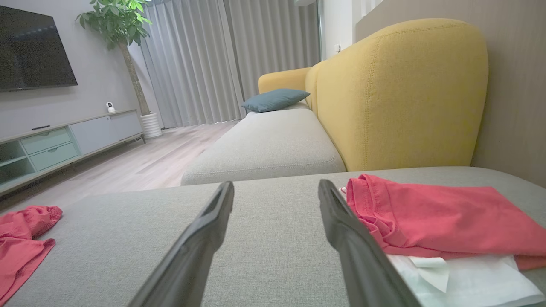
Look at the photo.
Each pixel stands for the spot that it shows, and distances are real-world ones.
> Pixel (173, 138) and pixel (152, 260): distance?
3091 millimeters.
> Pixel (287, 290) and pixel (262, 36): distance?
3845 millimeters.
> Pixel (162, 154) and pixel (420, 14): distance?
2363 millimeters.
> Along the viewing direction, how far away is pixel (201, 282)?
71 millimeters.
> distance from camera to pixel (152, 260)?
278 millimeters.
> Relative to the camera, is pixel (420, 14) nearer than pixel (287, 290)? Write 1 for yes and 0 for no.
0
